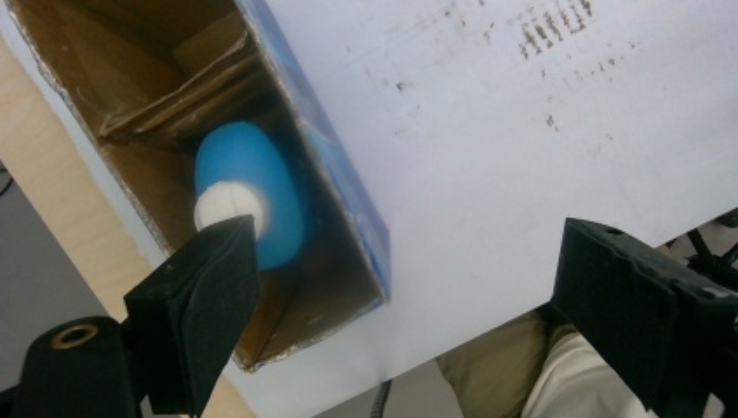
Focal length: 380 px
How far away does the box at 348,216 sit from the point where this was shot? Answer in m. around 0.200 m
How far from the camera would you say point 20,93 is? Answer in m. around 0.373 m
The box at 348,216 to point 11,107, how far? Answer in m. around 0.405 m
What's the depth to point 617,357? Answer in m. around 0.077 m
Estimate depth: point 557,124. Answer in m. around 0.355 m
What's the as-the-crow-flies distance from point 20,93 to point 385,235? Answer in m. around 0.389 m
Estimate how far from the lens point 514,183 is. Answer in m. around 0.364 m
